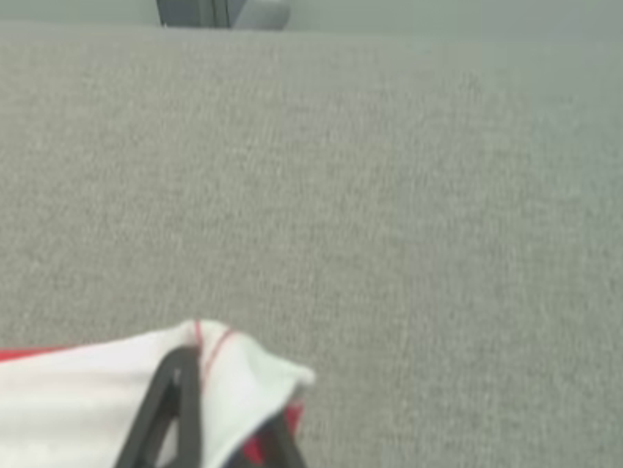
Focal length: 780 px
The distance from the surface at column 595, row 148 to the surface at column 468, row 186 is 6 cm.
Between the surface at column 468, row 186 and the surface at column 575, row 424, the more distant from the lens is the surface at column 468, row 186.
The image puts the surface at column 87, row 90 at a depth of 35 cm.
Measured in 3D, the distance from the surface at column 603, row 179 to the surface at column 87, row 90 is 22 cm.
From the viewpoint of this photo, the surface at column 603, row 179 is 31 cm away.
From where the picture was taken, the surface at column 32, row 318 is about 26 cm away.
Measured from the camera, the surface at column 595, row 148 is 33 cm away.
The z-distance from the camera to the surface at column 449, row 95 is 35 cm.
